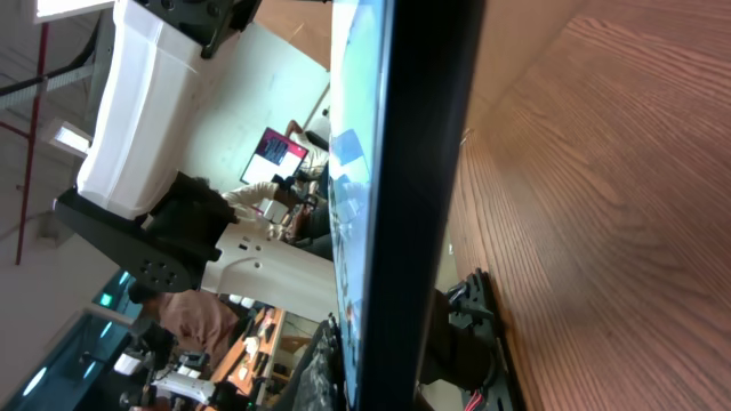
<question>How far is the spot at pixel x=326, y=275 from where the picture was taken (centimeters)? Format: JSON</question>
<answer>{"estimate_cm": 36.2}</answer>
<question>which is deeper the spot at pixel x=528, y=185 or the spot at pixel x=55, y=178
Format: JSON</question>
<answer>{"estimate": "spot at pixel x=55, y=178"}</answer>
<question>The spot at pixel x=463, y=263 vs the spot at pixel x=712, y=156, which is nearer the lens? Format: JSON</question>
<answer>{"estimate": "spot at pixel x=712, y=156"}</answer>
